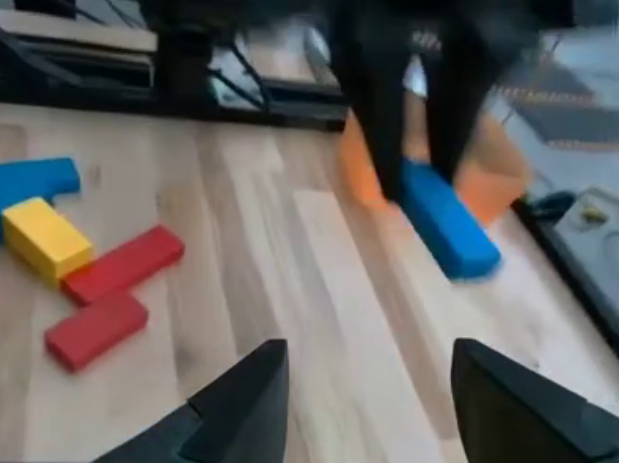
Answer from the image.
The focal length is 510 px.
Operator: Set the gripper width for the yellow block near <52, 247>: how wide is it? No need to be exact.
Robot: approx. 4 cm
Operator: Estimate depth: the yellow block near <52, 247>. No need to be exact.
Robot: approx. 34 cm
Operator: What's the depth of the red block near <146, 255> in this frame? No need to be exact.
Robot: approx. 38 cm
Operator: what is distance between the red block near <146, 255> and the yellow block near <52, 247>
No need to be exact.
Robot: approx. 6 cm
